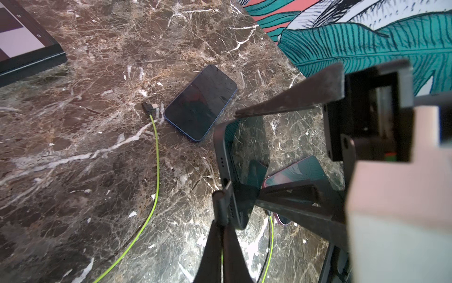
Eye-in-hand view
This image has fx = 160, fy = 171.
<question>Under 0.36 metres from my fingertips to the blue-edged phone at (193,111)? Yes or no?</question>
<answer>Yes.</answer>
